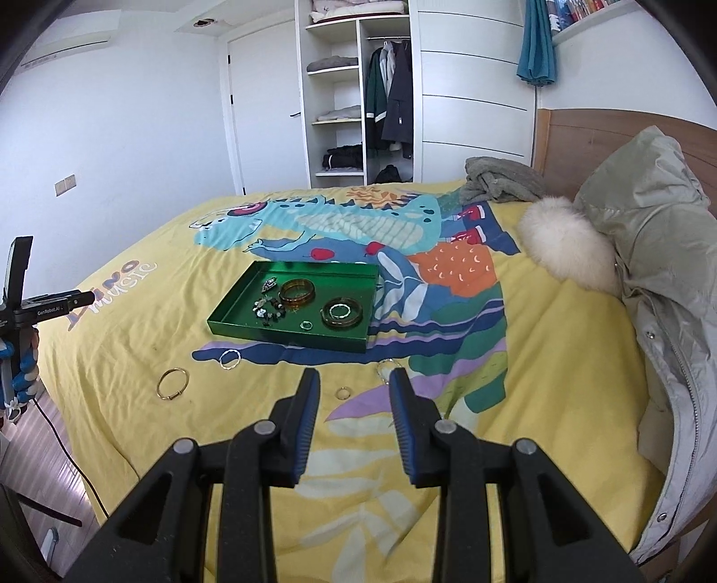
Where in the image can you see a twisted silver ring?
[230, 358]

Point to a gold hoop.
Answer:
[172, 384]

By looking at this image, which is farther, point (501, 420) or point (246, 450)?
point (501, 420)

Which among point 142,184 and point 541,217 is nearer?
point 541,217

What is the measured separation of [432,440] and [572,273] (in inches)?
17.39

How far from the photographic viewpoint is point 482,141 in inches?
50.49

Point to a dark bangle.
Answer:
(342,312)

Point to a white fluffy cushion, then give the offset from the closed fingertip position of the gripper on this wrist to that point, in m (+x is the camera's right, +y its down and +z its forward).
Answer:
(567, 243), offset (0.360, -0.135, 0.226)

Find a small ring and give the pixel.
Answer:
(307,324)

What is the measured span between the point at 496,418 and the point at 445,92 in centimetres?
165.3

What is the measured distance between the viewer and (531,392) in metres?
0.238

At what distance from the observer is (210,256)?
28.86 inches

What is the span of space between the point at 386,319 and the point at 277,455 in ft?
1.361

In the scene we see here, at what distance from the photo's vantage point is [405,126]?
4.564 feet

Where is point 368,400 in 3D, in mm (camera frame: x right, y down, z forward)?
(18, 134, 359)

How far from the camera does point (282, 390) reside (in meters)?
0.381

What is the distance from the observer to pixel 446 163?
1439 mm

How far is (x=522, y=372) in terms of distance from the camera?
0.878 ft

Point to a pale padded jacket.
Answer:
(662, 269)

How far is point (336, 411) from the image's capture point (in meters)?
0.349

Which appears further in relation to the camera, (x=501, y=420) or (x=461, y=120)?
(x=461, y=120)

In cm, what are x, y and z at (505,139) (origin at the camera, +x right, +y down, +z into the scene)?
(88.4, -95.4, 122.7)

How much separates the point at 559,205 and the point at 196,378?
2.465ft
